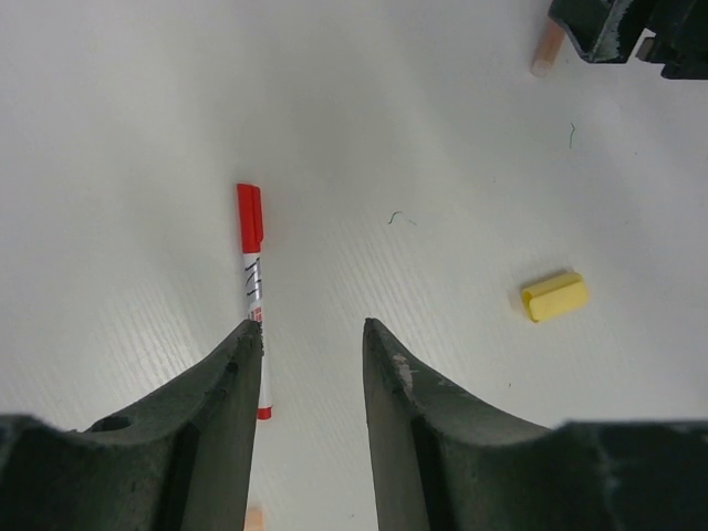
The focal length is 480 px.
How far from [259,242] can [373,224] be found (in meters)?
0.07

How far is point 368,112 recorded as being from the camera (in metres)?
0.30

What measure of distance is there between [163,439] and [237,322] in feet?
0.75

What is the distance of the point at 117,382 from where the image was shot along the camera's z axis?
0.882ft

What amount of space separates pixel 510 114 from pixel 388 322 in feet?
0.52

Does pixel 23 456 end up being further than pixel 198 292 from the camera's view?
No

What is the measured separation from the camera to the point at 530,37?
320 millimetres

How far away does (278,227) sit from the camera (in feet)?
0.94

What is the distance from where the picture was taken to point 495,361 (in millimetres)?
323

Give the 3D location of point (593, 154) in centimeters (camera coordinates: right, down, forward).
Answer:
(16.0, -7.5, 33.4)

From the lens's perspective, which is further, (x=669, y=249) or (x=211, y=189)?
(x=669, y=249)

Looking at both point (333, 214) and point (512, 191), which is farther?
point (512, 191)

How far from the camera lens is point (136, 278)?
0.27m

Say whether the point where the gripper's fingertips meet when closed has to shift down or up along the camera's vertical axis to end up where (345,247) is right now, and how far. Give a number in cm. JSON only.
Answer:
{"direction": "up", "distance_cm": 3.0}

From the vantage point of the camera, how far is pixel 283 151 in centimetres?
28.7

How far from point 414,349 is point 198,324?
0.445 feet

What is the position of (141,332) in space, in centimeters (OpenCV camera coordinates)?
(-12.5, 3.9, 27.1)

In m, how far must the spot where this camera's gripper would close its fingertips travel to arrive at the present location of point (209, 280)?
0.15

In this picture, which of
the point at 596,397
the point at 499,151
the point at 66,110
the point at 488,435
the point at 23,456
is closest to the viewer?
the point at 23,456

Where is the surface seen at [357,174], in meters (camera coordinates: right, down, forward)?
(0.002, -0.056, 0.297)

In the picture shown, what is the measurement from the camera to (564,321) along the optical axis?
0.33m

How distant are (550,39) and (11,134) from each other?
33.4cm

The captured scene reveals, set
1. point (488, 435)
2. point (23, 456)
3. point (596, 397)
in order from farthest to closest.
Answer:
point (596, 397), point (488, 435), point (23, 456)

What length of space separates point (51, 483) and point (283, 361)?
0.26m

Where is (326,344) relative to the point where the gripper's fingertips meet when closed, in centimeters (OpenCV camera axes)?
(-0.4, 3.0, 14.8)

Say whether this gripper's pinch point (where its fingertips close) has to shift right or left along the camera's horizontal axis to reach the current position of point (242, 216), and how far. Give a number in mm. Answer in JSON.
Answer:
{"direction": "left", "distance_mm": 52}

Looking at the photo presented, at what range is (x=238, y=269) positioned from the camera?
0.927 ft
